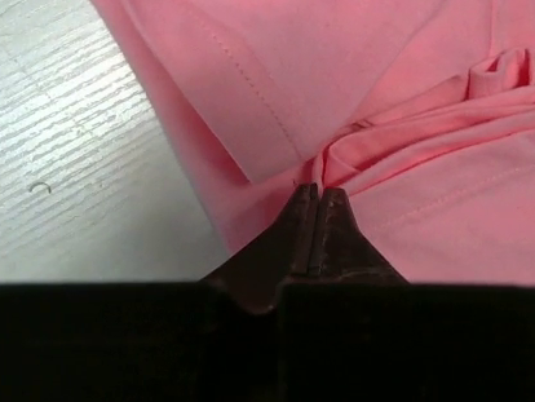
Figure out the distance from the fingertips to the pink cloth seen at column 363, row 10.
~6.2 cm
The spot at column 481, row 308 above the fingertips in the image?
no
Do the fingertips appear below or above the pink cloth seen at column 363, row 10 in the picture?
below
